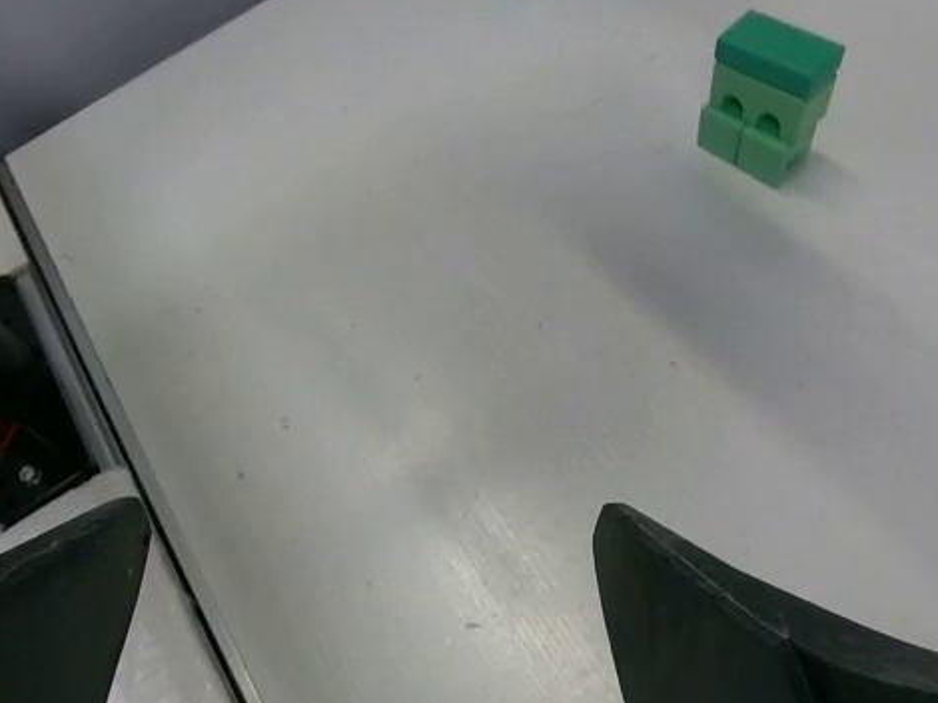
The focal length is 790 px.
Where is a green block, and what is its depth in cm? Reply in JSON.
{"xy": [793, 60], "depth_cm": 41.2}
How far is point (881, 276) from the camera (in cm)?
42.3
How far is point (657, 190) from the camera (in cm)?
48.5
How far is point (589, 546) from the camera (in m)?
0.391
